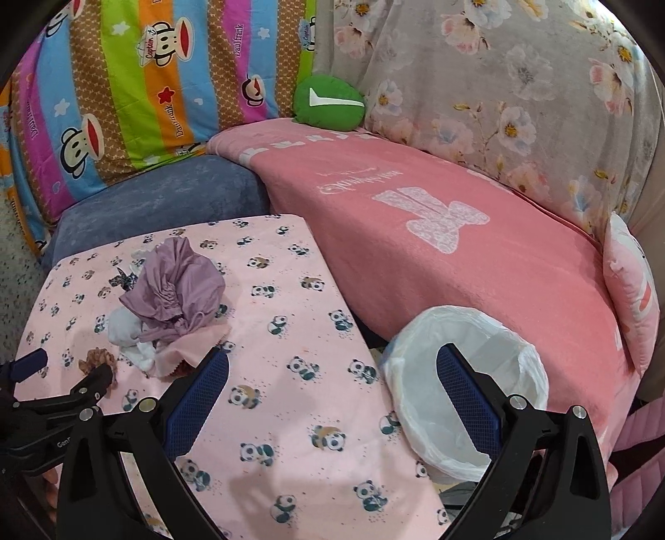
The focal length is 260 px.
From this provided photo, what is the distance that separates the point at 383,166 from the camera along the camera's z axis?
0.705 m

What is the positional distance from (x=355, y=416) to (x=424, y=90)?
1.099 meters

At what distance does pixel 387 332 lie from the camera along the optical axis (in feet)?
1.710

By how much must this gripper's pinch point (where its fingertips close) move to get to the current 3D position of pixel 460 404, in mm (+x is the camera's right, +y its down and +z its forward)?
(49, 13, -44)

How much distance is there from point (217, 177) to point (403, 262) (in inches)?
24.42

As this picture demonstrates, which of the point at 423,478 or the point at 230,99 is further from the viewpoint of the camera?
the point at 230,99

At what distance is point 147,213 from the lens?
0.538m

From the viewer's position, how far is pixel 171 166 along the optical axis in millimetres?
783

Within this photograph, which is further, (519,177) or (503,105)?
(519,177)

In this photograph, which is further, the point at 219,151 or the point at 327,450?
the point at 219,151

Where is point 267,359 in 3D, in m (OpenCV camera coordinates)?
(-0.079, 0.095, 0.290)

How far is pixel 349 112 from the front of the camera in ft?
3.377

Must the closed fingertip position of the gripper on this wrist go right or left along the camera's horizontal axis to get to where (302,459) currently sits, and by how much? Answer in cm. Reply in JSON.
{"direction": "left", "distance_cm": 3.2}

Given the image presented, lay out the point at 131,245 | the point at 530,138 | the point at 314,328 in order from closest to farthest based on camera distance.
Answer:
the point at 314,328
the point at 131,245
the point at 530,138

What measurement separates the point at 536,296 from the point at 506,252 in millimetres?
124

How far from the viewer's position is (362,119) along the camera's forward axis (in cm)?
107.9

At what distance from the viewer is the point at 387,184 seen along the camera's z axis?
1.977ft

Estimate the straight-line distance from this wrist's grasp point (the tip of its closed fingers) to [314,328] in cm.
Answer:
20.7

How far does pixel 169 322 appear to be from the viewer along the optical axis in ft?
0.817

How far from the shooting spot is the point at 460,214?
21.23 inches

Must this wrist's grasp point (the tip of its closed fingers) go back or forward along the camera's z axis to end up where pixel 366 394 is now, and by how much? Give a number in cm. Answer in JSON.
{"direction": "forward", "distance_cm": 14.0}

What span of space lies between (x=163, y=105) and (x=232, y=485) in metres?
1.058

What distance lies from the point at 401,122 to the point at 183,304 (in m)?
1.110

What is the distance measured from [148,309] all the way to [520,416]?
0.307 meters

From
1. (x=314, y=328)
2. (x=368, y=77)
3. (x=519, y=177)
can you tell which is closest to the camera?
(x=314, y=328)

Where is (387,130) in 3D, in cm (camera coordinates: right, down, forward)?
(24.9, -69.0, 103.2)

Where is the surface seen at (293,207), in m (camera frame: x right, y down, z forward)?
(-0.103, -0.184, 0.628)
